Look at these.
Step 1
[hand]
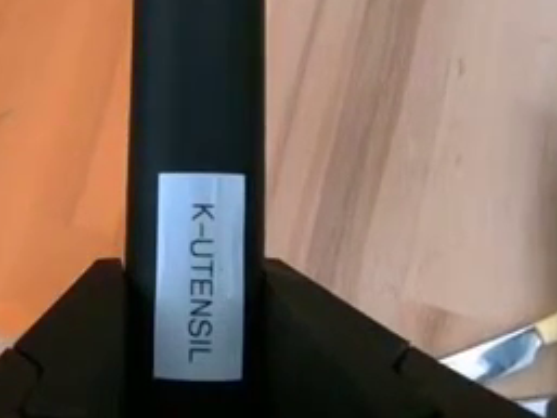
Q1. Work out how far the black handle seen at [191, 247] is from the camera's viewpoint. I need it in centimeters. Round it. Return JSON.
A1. {"estimate_cm": 9}

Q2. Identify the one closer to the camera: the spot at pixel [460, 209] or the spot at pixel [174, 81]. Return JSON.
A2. {"estimate": "spot at pixel [174, 81]"}

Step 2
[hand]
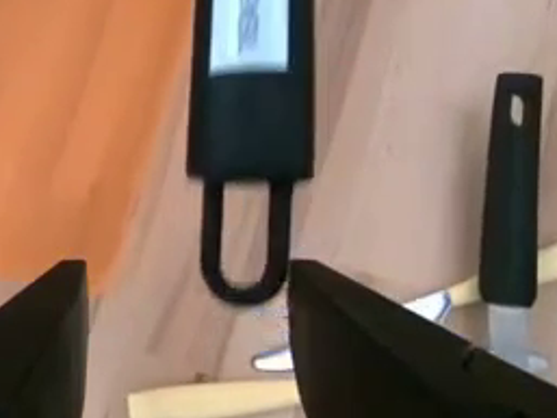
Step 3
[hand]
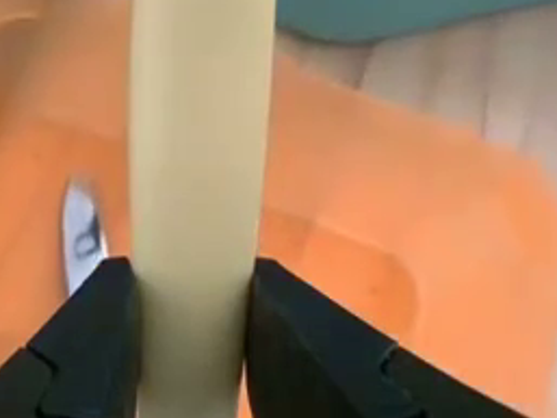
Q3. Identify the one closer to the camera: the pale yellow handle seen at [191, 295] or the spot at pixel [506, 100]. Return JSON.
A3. {"estimate": "pale yellow handle seen at [191, 295]"}

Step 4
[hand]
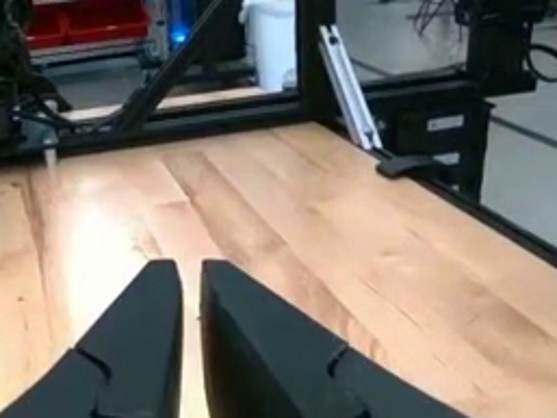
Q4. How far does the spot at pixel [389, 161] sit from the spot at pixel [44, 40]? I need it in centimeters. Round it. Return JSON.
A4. {"estimate_cm": 453}

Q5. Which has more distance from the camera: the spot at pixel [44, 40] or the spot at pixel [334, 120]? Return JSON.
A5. {"estimate": "spot at pixel [44, 40]"}

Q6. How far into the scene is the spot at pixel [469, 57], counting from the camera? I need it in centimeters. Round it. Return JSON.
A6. {"estimate_cm": 92}

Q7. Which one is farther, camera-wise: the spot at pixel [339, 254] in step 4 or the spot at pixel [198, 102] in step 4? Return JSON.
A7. {"estimate": "spot at pixel [198, 102] in step 4"}

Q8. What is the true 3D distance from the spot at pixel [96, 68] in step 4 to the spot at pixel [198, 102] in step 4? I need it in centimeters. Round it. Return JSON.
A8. {"estimate_cm": 437}

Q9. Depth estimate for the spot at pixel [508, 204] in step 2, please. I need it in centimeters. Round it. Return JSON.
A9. {"estimate_cm": 39}

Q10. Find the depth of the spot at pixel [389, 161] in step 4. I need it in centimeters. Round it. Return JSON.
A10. {"estimate_cm": 69}

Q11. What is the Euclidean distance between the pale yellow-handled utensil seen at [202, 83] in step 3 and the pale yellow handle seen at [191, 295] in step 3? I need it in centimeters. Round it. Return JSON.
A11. {"estimate_cm": 3}

